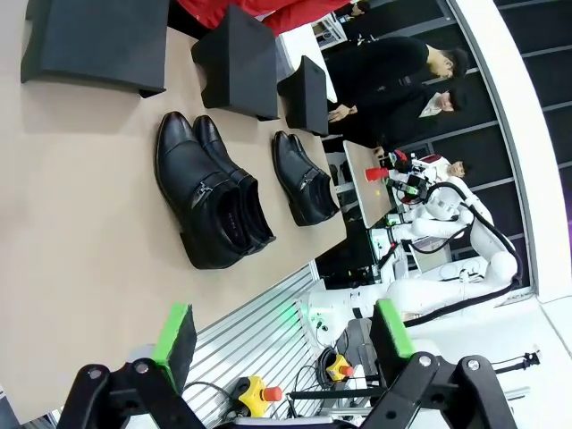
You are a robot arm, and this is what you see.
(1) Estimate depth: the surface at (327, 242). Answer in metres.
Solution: 1.099 metres
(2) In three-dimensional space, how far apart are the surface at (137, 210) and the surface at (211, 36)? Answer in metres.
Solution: 0.414 metres
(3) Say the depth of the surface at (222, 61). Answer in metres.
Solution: 0.602 metres
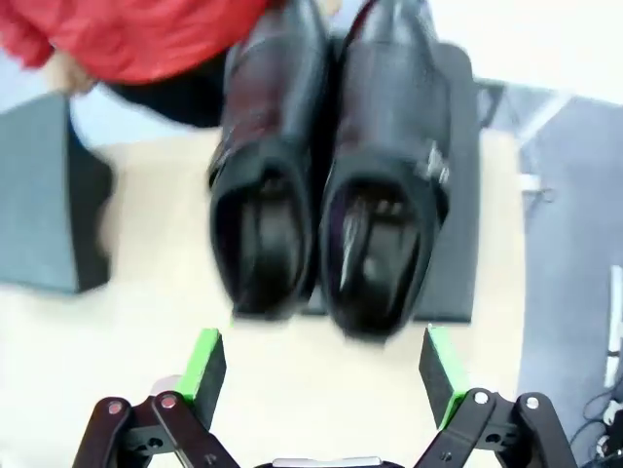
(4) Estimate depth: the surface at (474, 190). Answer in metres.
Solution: 0.264 metres
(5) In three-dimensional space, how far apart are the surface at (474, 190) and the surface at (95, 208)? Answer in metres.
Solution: 0.409 metres
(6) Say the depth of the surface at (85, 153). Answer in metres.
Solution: 0.342 metres
